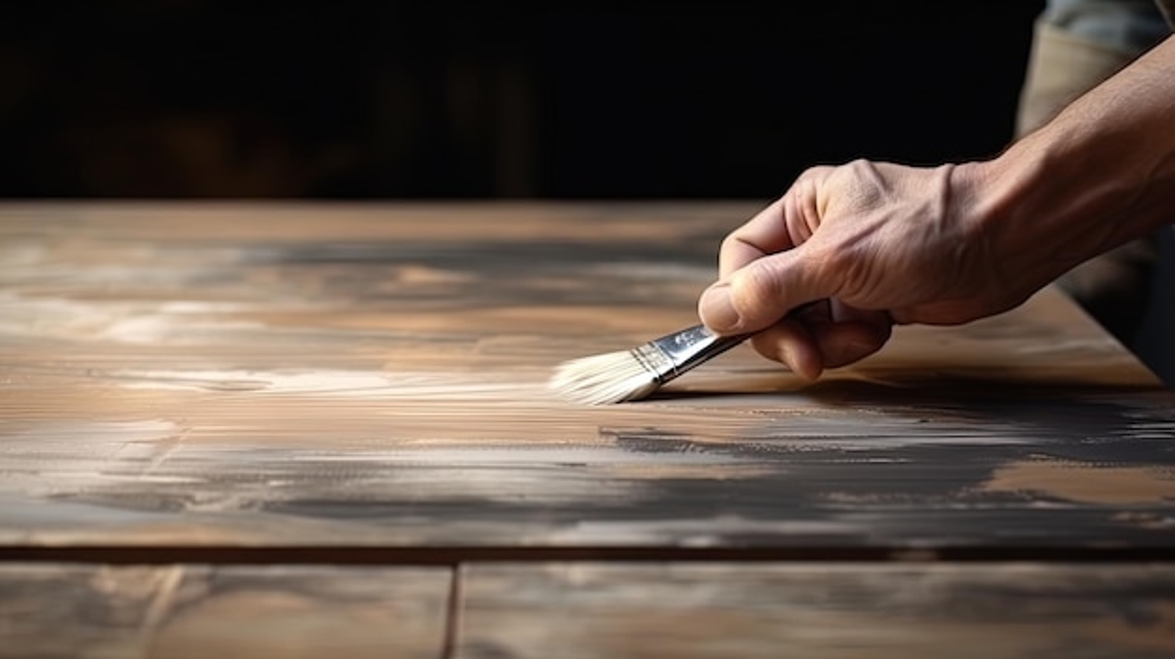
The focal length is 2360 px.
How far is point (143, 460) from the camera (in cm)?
92.0
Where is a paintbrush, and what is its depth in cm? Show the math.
Location: (639, 367)
Edge pixels: (552, 389), (747, 335)
Apparent size = sqrt((747 - 552)^2 + (389 - 335)^2) = 202 px
Actual size: about 8.8 cm
Depth = focal length * actual size / apparent size = 2360 * 8.8 / 202 = 102.8 cm
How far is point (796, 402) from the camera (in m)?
1.01
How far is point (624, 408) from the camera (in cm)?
99.5
